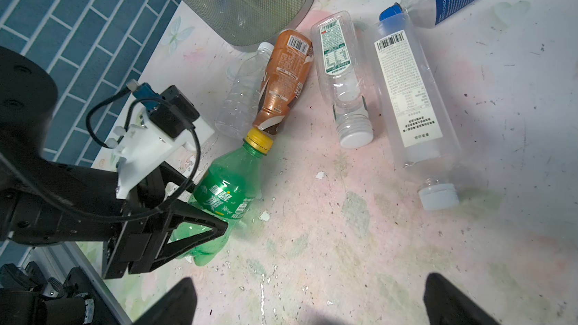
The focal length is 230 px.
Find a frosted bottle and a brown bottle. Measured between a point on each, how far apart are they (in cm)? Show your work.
Frosted bottle: pixel (420, 129), depth ≈ 21.6 cm
Brown bottle: pixel (291, 61), depth ≈ 31.7 cm
Difference in the image plane ≈ 15.9 cm
Depth difference = 31.7 − 21.6 = 10.1 cm
Distance = √(difference in the image plane² + depth difference²) = √(15.9² + 10.1²) = 18.8 cm
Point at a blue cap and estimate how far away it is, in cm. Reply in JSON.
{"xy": [392, 10], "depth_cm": 29.1}
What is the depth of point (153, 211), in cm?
18.9
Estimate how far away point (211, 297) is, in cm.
31.8
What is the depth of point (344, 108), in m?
0.272
